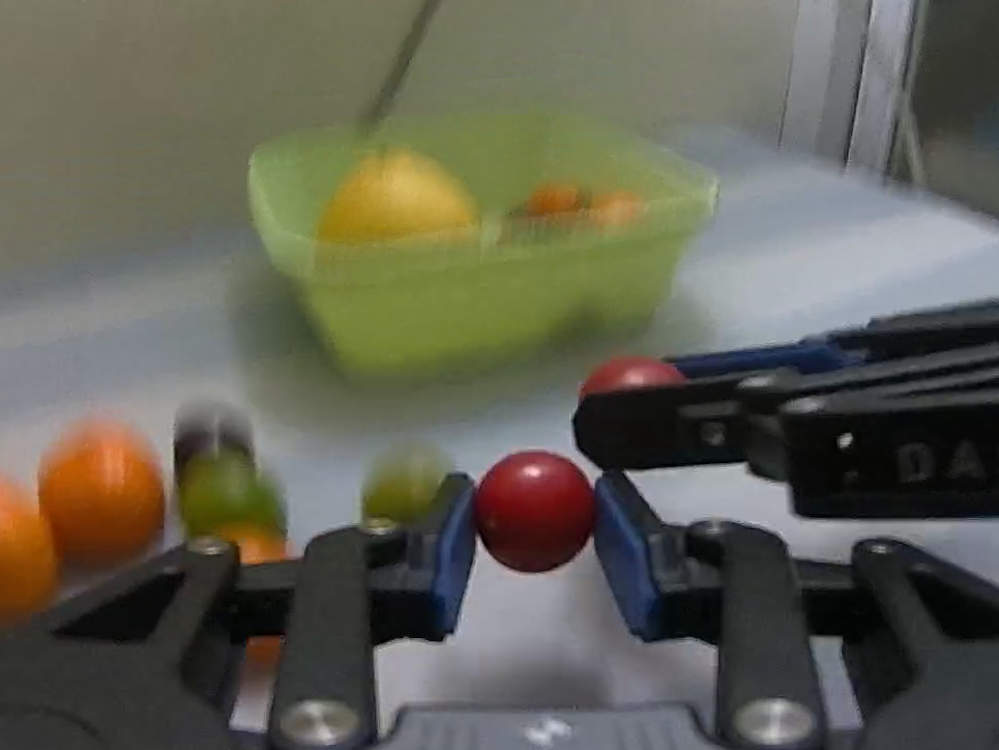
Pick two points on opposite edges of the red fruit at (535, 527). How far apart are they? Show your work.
Actual size ~ 2.3 cm
Edge pixels: (535, 451), (535, 572)
Apparent size = 572 - 451 = 121 px
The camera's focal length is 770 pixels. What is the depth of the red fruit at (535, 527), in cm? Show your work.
Depth = focal length * actual size / apparent size = 770 * 2.3 / 121 = 14.6 cm
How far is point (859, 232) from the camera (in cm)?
42.1
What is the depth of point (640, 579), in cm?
10.9
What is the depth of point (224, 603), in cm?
8.5
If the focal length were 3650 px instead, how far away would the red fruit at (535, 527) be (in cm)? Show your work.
Depth = focal length * actual size / apparent size = 3650 * 2.3 / 121 = 69.4 cm
